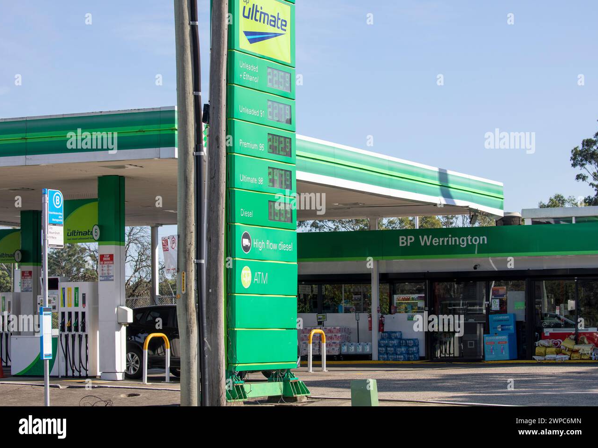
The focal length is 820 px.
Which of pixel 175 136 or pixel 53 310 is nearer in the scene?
pixel 175 136

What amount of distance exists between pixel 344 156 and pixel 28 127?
7.40 meters

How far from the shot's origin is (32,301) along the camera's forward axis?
75.5 ft

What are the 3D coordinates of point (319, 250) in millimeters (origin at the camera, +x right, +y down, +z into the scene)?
(636, 831, 25296)

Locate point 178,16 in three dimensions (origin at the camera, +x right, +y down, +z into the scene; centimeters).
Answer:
(-170, -295, 1165)

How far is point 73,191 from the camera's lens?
2149 centimetres

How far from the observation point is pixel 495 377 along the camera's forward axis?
18478 mm

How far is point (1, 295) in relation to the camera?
23.1 meters

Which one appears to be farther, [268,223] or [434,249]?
[434,249]

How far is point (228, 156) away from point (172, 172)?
4.99 m

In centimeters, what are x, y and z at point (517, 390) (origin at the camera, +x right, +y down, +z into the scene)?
(415, 317, 1559)

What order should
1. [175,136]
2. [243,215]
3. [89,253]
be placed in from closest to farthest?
[243,215], [175,136], [89,253]

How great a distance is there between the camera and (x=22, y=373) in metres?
19.4

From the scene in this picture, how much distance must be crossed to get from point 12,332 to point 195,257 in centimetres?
1315

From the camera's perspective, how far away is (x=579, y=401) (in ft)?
44.7

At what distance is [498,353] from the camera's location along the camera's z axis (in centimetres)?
2321

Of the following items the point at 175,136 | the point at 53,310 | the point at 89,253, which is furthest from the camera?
the point at 89,253

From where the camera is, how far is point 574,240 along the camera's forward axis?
2235 centimetres

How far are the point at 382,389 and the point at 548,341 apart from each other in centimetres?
824

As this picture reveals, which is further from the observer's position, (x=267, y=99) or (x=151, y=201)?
(x=151, y=201)

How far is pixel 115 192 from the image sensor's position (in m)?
18.4

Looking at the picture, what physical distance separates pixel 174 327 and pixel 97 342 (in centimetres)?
176

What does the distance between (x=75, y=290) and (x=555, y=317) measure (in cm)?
1283
